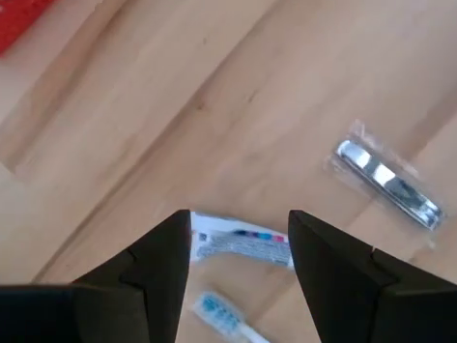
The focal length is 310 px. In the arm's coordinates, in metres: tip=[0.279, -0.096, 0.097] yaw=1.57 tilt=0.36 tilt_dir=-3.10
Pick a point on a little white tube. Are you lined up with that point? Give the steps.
Little white tube: at (239, 243)
Spot straight below the gripper: (230, 200)
Offset right in the image ≈ 0.005 m
Offset up in the image ≈ -0.026 m
Image right, in the arm's axes = (cos(yaw), sin(yaw)) = (cos(1.57), sin(1.57)) = (0.001, 1.000)
Image up, in the arm's axes = (-sin(yaw), cos(yaw)) = (-1.000, 0.001)
Move = offset right × image right + offset up × image up = 0.005 × (0.001, 1.000) + (-0.026) × (-1.000, 0.001) = (0.026, 0.005) m
New position = tip + move = (0.279, -0.096) + (0.026, 0.005) = (0.305, -0.091) m
Length of the move = √(0.026² + 0.005²) = 0.026 m
Lined up (within 0.02 m)? 0.026 ≥ 0.02, so no
